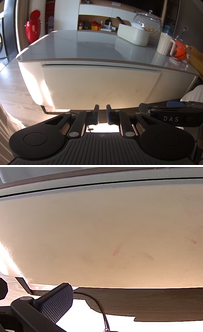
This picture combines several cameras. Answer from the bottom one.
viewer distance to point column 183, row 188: 10in
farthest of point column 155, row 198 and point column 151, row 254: Point column 151, row 254
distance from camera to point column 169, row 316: 20in
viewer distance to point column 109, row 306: 23in
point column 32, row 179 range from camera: 12in
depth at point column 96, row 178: 11in
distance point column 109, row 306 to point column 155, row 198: 15in
